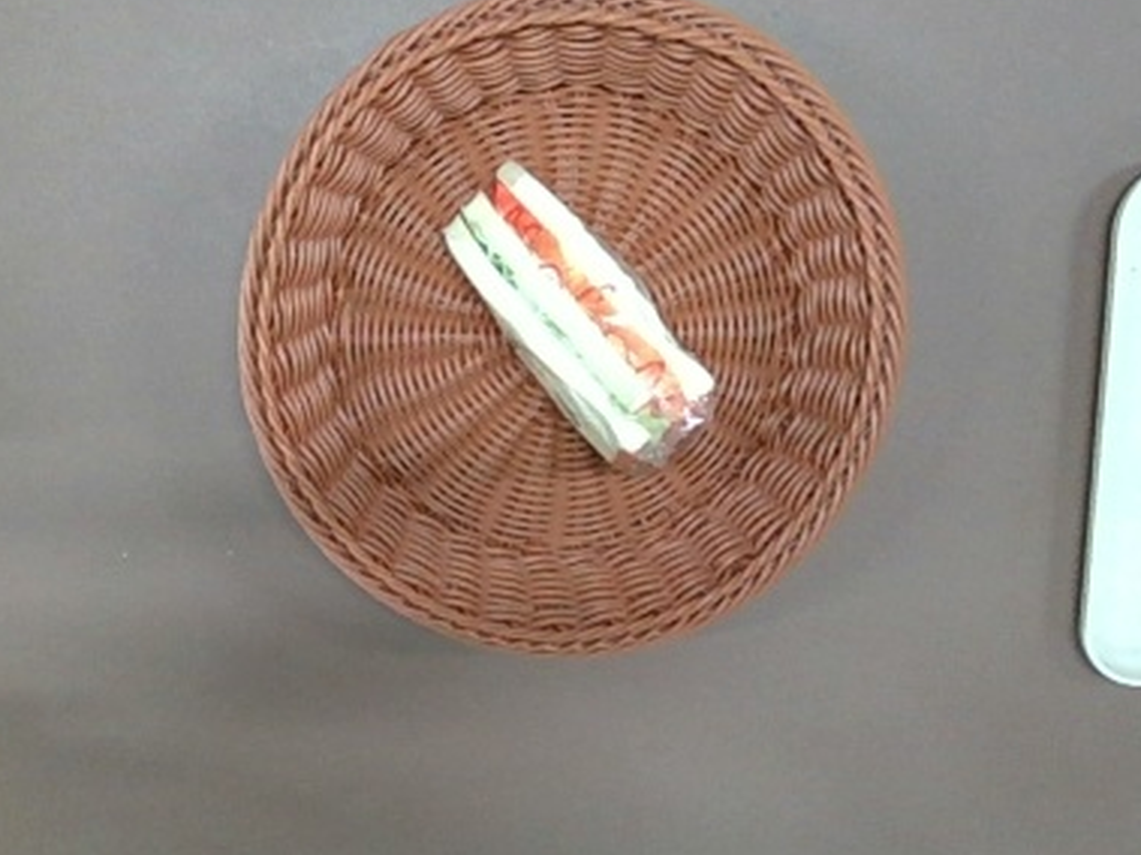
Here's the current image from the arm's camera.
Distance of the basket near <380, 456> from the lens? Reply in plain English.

It's about 572 millimetres away.

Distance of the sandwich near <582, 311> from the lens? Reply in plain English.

It's about 476 millimetres away.

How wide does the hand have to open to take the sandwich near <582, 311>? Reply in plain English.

55 millimetres, roughly.

